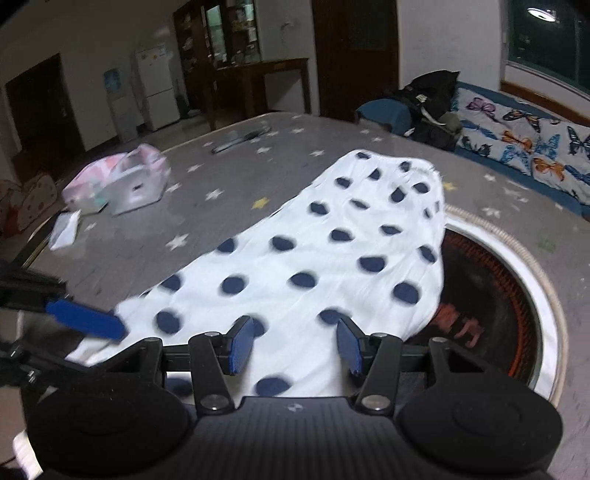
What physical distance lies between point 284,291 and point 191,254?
0.121 m

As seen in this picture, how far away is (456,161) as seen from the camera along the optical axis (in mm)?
386

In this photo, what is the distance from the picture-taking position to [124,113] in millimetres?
3444

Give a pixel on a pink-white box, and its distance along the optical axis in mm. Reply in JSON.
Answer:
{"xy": [122, 181], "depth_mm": 312}

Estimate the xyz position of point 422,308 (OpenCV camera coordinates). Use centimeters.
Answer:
(8.3, 3.5, 16.5)

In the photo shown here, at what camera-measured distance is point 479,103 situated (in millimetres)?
1206

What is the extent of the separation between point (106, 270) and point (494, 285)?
1.332 ft

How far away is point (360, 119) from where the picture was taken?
128.3cm

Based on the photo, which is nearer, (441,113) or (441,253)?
(441,253)

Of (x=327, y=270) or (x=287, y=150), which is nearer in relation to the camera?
(x=327, y=270)

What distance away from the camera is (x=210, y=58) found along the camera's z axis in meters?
3.345

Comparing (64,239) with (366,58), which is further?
(366,58)

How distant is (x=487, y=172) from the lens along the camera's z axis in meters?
0.358

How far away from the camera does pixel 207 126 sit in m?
3.340

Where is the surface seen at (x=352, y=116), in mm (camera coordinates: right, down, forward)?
(546, -1343, 2365)

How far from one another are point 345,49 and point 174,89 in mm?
3140

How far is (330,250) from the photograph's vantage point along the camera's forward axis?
0.231 meters

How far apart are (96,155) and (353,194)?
194.67 inches
